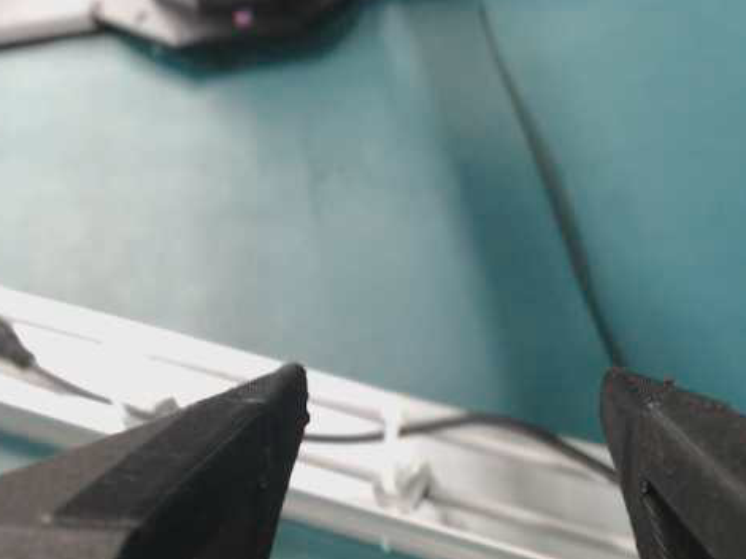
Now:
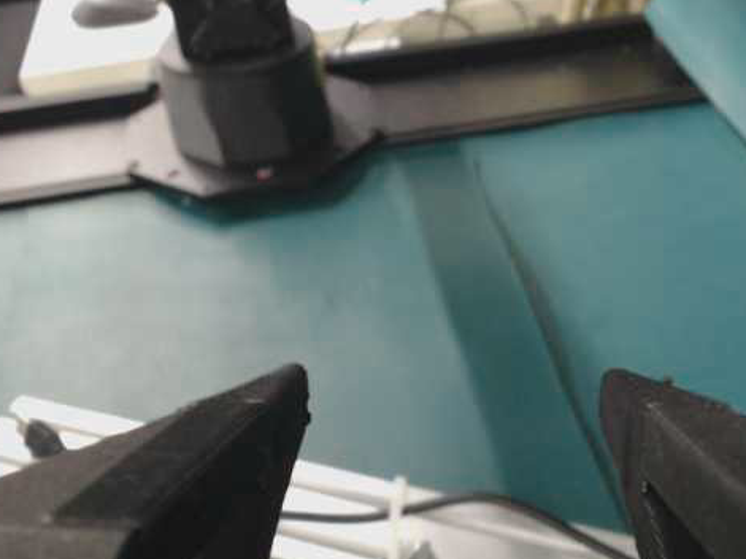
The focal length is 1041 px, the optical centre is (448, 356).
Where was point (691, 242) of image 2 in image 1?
[722, 107]
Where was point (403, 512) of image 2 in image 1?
[400, 433]
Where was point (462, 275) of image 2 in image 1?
[466, 143]
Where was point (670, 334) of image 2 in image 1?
[698, 217]
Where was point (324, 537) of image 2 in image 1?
[314, 458]
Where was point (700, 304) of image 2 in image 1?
[732, 181]
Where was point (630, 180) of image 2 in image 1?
[656, 31]
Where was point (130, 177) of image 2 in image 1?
[94, 20]
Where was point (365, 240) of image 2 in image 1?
[358, 100]
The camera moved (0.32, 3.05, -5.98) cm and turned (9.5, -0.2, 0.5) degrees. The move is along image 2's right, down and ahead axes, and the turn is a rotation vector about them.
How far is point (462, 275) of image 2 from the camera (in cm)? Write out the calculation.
Match in image 1: (466, 143)
Lens distortion: small
With the camera's turn undone = (466, 143) rotated by (-9.5, 0.2, -0.5) degrees = (468, 318)
Parallax in y = 318 - 275 = 43 px
Pixels from centre = 318 - 356 = -38 px
Depth = (focal length * move down - pixels from centre * move ahead) / parallax = (1041 * 3.05 - (-38) * (-5.98)) / 43 = (3175.05 - 227.24) / 43 = 2947.81 / 43 = 68.6 cm
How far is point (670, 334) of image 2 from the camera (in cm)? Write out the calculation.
Match in image 1: (698, 217)
Lens distortion: small
With the camera's turn undone = (698, 217) rotated by (-9.5, 0.2, -0.5) degrees = (699, 388)
Parallax in y = 388 - 334 = 54 px
Pixels from centre = 388 - 356 = 32 px
Depth = (focal length * move down - pixels from centre * move ahead) / parallax = (1041 * 3.05 - 32 * (-5.98)) / 54 = (3175.05 - (-191.36)) / 54 = 3366.41 / 54 = 62.3 cm
